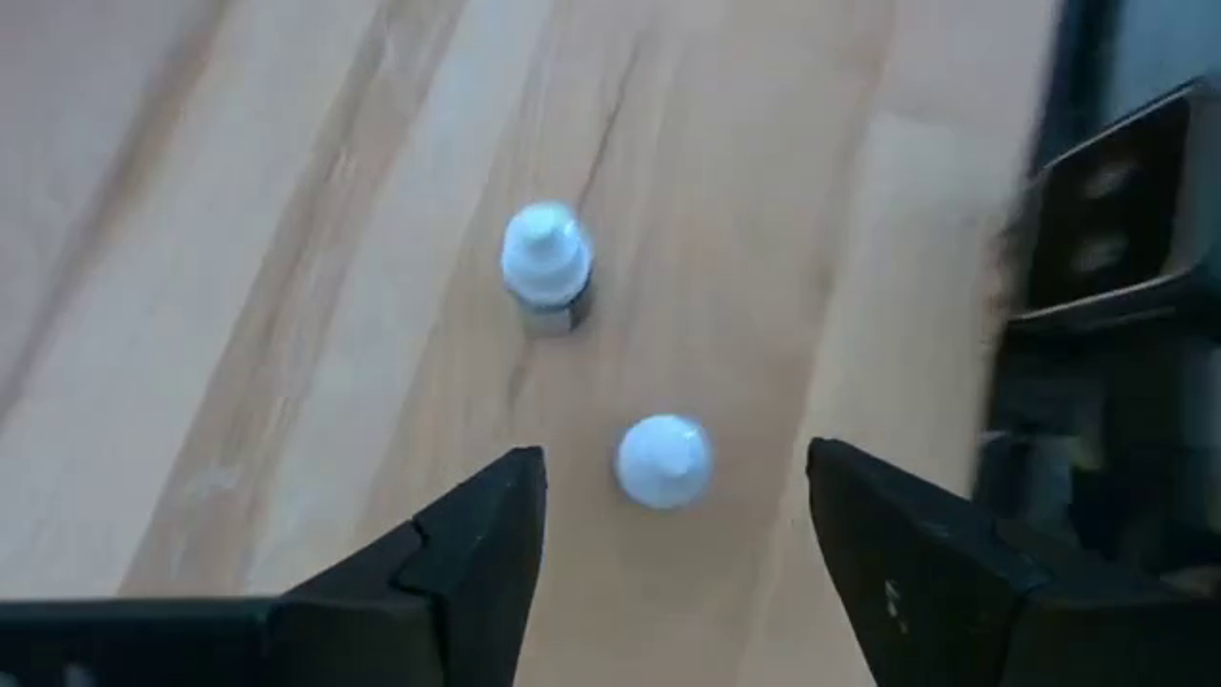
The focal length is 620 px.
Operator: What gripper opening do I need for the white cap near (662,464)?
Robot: I'd estimate 2 cm.
